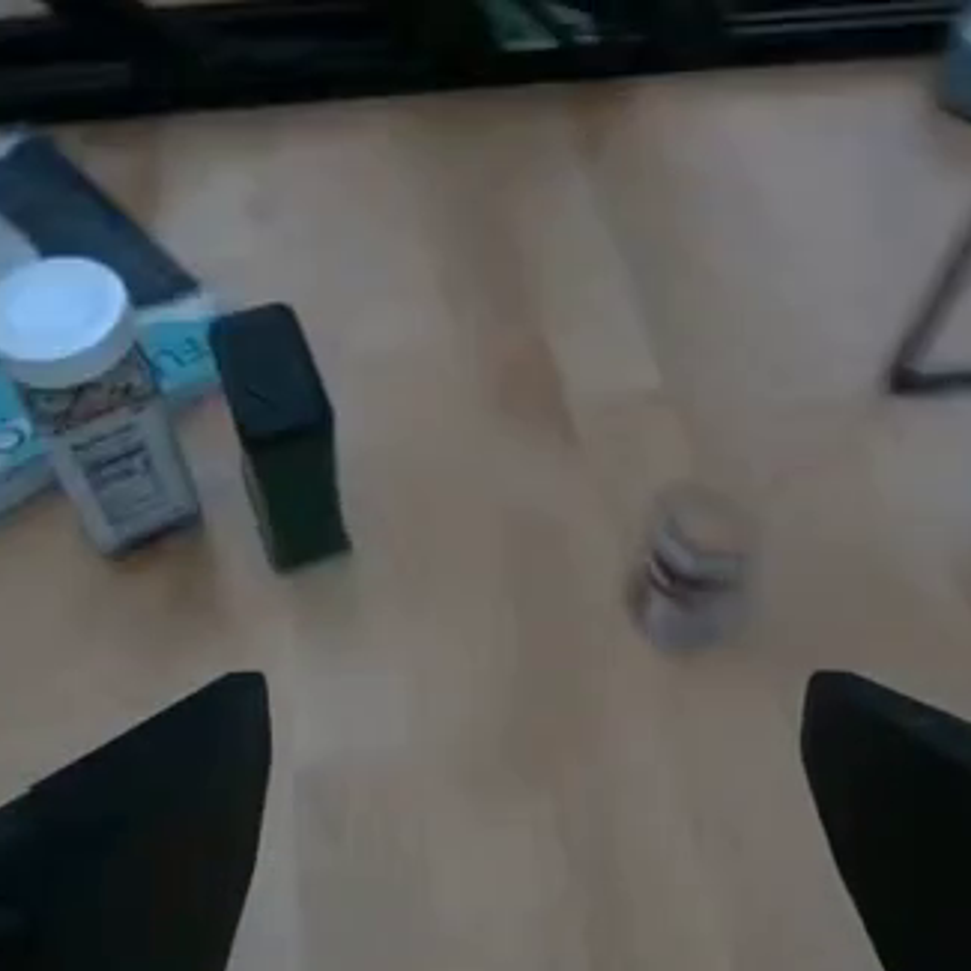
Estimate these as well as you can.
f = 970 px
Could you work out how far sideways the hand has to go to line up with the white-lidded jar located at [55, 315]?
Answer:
5.2 inches to the left.
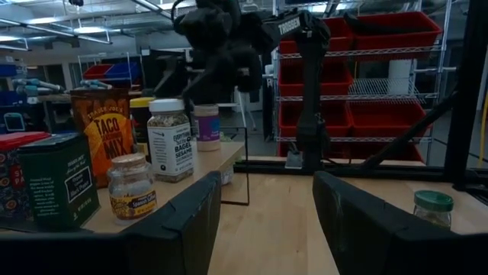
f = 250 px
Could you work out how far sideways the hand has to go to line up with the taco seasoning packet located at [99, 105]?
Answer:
7.0 inches to the left.
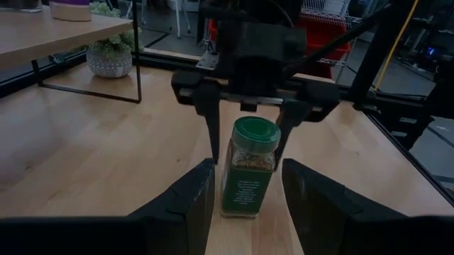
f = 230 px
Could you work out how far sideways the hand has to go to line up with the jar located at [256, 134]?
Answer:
0.5 inches to the right.
